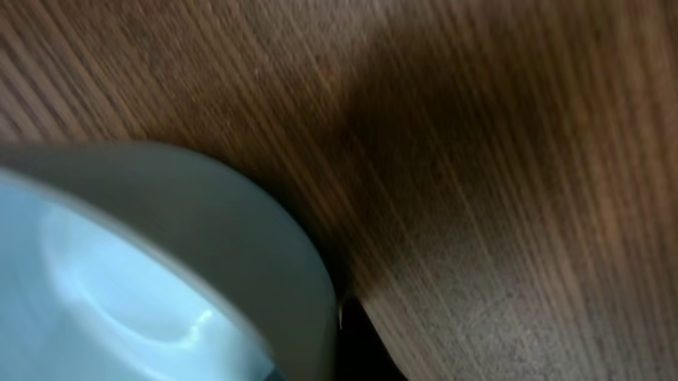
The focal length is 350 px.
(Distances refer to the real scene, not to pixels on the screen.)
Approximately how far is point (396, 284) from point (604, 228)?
53mm

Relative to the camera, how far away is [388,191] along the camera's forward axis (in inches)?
3.50

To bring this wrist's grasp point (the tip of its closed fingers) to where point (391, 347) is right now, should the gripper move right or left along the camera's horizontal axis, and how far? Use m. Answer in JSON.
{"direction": "right", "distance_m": 0.018}

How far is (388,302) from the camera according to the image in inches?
3.98

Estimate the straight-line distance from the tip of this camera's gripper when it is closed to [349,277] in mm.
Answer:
11

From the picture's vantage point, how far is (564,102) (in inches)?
2.90

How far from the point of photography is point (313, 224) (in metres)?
0.097

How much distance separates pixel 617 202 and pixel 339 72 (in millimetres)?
71

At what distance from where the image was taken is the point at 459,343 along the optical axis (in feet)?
0.337

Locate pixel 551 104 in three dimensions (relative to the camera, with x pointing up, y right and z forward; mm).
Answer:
(19, 46, 74)

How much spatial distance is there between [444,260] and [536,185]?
3.0 centimetres

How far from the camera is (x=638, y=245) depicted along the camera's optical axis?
0.082 m

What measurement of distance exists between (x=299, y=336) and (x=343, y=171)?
1.62 inches

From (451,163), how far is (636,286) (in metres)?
0.057

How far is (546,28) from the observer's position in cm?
6.9

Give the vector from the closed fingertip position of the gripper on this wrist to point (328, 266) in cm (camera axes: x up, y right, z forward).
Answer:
(1.2, -0.2, 0.6)

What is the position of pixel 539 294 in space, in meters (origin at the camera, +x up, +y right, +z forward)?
(-0.028, 0.054, 0.092)

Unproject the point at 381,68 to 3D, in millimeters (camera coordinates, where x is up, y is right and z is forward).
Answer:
(28, 10, 77)

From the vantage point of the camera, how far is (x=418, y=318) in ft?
0.333

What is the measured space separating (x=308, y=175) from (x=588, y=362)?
9.6cm

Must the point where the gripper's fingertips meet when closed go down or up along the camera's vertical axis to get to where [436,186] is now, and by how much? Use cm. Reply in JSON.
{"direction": "up", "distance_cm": 3.5}

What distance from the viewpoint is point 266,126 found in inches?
3.46
